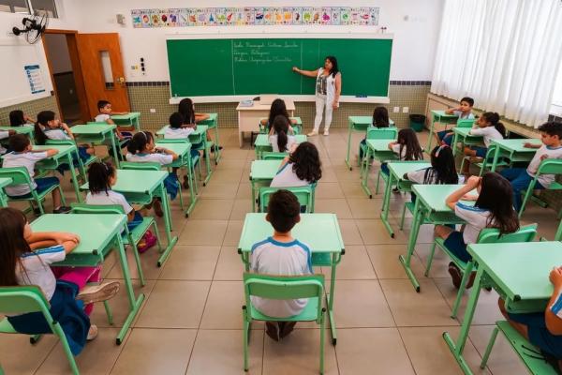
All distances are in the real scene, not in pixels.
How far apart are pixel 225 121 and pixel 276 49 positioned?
6.23ft

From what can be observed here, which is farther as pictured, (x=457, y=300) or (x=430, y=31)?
(x=430, y=31)

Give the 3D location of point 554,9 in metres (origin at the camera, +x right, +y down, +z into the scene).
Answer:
(3.14, -2.03, 4.02)

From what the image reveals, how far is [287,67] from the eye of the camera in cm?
737

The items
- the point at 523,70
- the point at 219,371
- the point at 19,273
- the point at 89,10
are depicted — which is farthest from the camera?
the point at 89,10

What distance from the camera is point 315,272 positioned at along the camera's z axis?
3.06m

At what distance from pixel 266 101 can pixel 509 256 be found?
5.44 meters

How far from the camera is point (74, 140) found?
192 inches

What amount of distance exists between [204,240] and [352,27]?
5638mm

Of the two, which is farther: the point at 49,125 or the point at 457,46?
the point at 457,46

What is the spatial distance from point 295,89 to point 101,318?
6.04 meters

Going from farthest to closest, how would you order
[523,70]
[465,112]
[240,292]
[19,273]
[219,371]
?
[465,112], [523,70], [240,292], [219,371], [19,273]

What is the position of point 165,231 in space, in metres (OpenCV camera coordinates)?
(-1.23, 0.46, 3.74)

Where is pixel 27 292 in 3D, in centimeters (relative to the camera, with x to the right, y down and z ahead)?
(-116, 48, 160)

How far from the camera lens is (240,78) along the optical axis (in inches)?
293

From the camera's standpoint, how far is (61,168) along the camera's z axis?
4324 mm

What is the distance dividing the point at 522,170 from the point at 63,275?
449 cm

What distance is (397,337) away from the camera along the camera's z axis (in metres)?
2.39

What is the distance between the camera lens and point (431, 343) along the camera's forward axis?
92.6 inches

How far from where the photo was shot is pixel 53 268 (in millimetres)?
2303

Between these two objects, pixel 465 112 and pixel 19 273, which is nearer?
pixel 19 273

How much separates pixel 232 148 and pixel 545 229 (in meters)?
4.77

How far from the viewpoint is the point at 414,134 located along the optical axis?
3.69 meters
